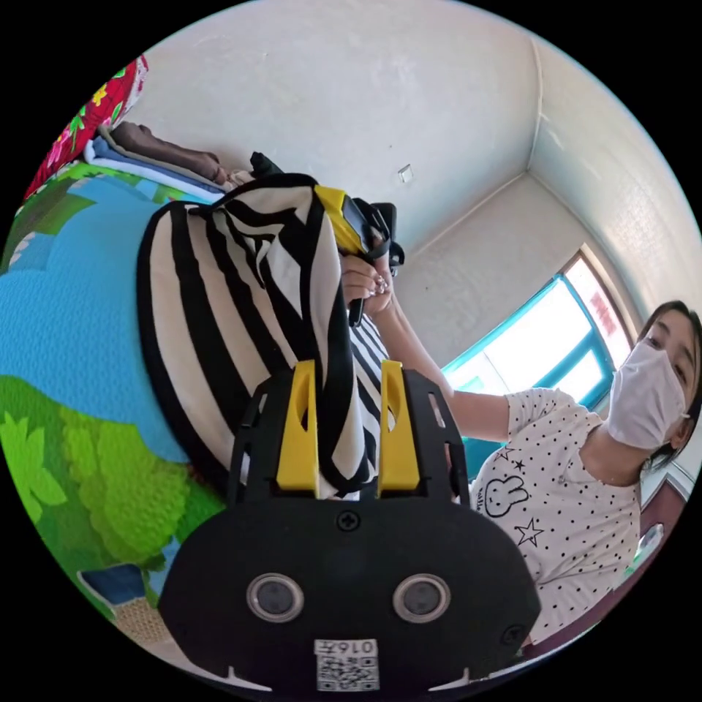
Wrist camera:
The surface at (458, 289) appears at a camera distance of 8ft.
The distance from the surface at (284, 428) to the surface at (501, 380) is 10ft.
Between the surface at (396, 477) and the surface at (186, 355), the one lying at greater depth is the surface at (186, 355).
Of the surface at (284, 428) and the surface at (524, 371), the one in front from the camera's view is the surface at (284, 428).
